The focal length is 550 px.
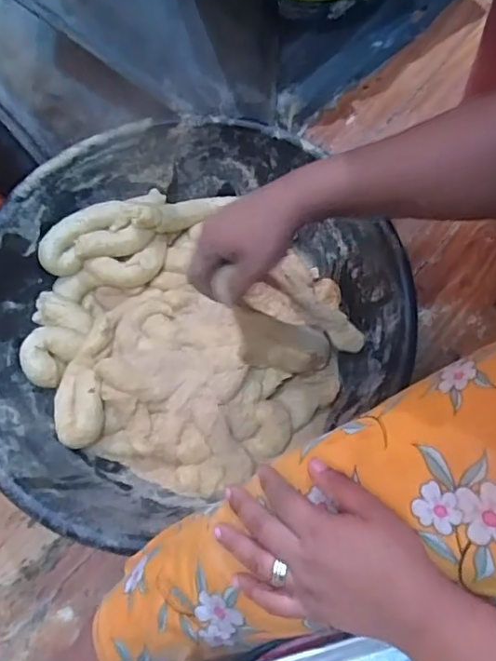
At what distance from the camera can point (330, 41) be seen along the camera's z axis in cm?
96.6

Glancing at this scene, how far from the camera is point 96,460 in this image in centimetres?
74.7

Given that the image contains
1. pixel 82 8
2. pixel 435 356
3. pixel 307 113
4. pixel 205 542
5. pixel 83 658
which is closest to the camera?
pixel 205 542

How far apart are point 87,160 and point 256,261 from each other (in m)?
0.42

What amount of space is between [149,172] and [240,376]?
33.6cm

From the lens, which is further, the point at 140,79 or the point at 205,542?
the point at 140,79

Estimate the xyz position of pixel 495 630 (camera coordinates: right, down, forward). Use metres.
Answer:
(0.141, 0.171, 0.309)

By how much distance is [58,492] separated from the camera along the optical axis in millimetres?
634

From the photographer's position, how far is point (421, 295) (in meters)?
0.81

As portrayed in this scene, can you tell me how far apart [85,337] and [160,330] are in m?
0.10

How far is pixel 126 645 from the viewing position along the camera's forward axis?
0.49 metres

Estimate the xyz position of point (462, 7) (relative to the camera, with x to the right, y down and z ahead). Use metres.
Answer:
(0.382, -0.574, 0.950)

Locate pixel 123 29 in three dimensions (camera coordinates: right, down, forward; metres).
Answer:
(-0.166, -0.401, 0.730)

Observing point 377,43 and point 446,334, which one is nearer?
point 446,334

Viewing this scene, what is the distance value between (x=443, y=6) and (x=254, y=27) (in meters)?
0.34

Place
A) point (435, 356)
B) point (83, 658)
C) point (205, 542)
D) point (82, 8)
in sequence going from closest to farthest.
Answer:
point (205, 542)
point (83, 658)
point (82, 8)
point (435, 356)

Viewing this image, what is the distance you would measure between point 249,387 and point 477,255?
0.40 m

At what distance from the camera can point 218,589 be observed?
41.4cm

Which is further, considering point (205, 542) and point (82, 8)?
point (82, 8)

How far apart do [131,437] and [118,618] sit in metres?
0.25

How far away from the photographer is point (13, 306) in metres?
0.76

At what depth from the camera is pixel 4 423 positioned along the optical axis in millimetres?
680

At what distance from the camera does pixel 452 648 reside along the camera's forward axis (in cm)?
31.5
